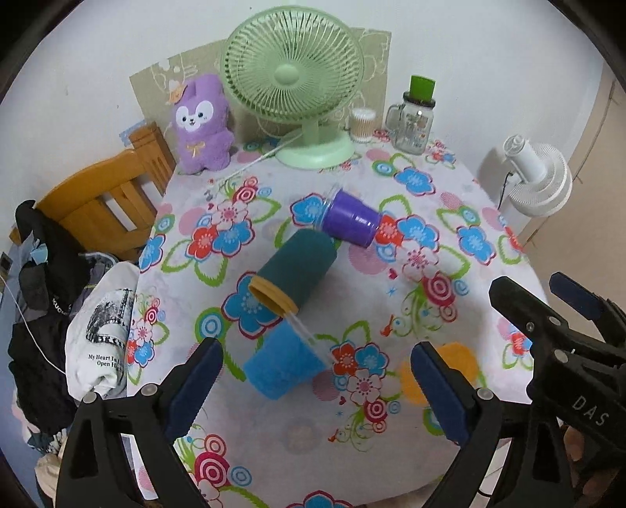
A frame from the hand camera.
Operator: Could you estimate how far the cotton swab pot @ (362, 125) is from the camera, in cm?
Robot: 47.0cm from the camera.
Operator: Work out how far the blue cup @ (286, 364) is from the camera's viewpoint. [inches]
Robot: 8.5in, roughly.
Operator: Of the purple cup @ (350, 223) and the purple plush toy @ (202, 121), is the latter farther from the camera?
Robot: yes
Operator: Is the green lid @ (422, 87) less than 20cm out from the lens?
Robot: no
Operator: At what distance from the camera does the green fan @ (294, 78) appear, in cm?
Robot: About 25.5cm from the camera.
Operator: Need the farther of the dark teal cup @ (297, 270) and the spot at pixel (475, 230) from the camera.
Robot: That would be the spot at pixel (475, 230).
